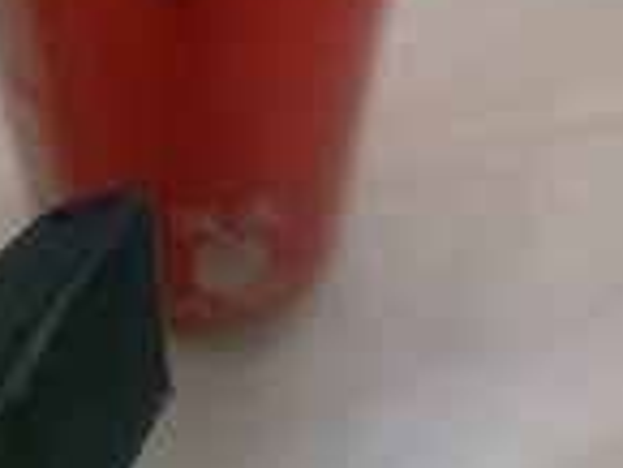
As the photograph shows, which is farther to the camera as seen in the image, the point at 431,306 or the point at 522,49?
the point at 522,49

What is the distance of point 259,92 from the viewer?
119mm

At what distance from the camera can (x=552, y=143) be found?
0.663ft

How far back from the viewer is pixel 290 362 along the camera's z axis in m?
0.17

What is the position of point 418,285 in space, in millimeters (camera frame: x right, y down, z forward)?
(21, 10, 180)

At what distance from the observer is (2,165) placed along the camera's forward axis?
186 millimetres

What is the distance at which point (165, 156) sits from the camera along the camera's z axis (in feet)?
0.41

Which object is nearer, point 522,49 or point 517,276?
point 517,276

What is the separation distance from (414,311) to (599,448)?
0.04 meters

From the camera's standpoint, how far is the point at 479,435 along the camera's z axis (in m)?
0.16

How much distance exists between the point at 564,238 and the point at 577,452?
4.6cm

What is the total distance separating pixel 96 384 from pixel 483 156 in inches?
5.15

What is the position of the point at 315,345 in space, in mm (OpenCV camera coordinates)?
(1, 20, 171)

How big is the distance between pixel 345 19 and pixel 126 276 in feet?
0.15

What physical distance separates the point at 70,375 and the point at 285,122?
56mm

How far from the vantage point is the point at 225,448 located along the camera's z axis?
0.522 ft

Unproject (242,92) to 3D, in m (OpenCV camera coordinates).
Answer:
(-0.008, -0.018, 0.118)

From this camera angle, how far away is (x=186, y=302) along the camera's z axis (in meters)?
0.15

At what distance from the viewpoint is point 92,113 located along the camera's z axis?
0.405 ft
